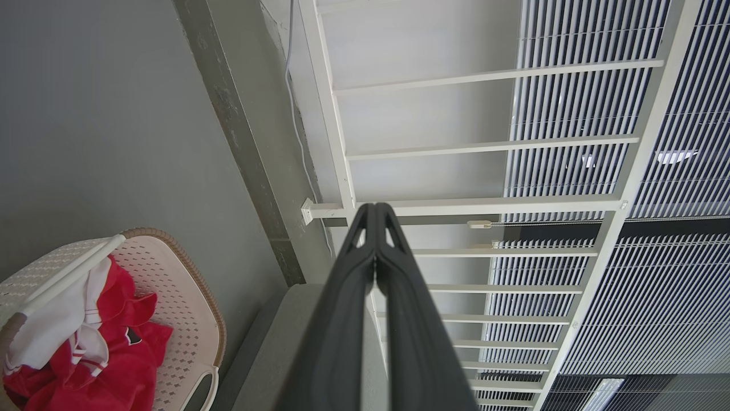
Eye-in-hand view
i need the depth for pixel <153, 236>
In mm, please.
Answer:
356
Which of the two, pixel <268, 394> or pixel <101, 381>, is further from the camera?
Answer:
pixel <268, 394>
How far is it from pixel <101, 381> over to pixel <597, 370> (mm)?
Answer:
1905
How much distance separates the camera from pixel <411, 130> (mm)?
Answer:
1030
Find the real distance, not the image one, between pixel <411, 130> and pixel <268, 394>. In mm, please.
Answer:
880
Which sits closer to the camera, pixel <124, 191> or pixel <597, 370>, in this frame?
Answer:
pixel <124, 191>
